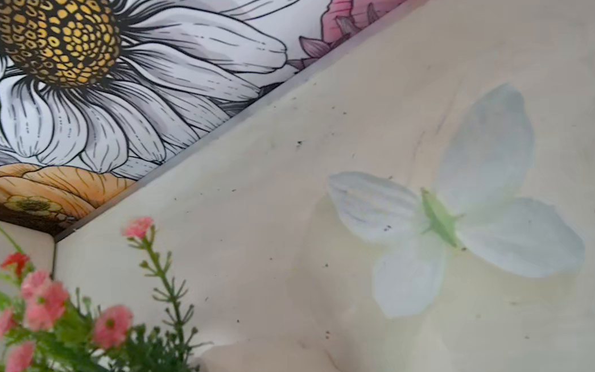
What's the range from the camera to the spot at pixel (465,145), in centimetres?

The depth is 20.0 centimetres.

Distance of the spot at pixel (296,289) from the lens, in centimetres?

It's roughly 24.0 centimetres from the lens.

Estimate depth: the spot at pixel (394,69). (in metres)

I'd estimate 0.238 metres.

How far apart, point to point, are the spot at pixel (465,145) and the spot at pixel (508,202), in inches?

Best guess: 1.3 inches.

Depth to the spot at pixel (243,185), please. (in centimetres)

29.6 centimetres.

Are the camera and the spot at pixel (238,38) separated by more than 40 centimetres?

No

